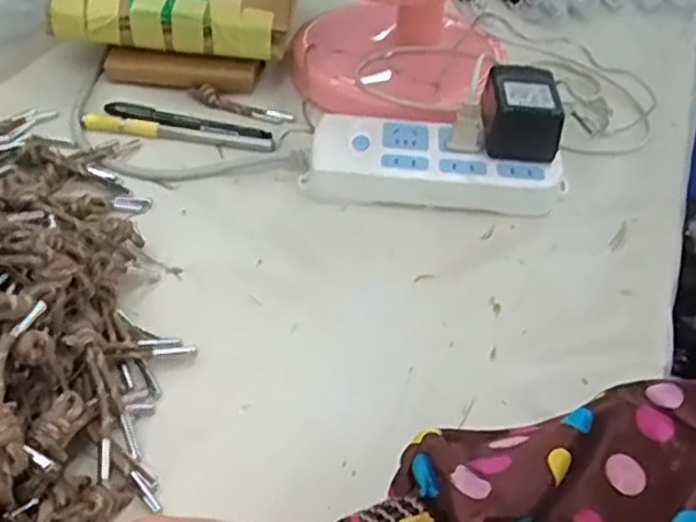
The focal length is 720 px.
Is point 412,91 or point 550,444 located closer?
point 550,444

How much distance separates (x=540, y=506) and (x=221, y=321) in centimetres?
24.0

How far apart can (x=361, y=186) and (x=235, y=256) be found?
0.105 meters

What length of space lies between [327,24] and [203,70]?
0.541ft

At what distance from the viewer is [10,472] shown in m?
0.305

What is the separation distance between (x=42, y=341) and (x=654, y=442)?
10.94 inches

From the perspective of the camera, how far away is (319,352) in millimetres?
437

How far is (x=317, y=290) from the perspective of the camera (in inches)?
18.36

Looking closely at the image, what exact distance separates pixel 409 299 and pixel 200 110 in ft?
0.846

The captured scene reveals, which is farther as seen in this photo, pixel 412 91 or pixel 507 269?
pixel 412 91

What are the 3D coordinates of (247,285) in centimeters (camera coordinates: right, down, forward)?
(-6.4, 1.6, 46.6)

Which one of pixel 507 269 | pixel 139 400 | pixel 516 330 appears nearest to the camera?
pixel 139 400

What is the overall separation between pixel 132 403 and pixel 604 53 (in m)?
0.651

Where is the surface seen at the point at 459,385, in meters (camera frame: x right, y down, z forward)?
(0.065, 0.072, 0.419)

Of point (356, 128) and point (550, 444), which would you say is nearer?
point (550, 444)

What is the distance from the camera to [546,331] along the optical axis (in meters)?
0.441

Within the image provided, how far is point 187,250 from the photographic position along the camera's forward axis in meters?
0.484

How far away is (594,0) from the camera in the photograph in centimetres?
80.6

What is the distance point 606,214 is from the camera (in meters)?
0.519

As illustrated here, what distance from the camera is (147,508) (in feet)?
1.162

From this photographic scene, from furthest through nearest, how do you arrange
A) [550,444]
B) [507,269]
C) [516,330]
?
[507,269] → [516,330] → [550,444]

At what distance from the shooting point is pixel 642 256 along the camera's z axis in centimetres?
49.4

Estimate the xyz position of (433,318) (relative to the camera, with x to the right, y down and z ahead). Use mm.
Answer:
(54, 37, 455)
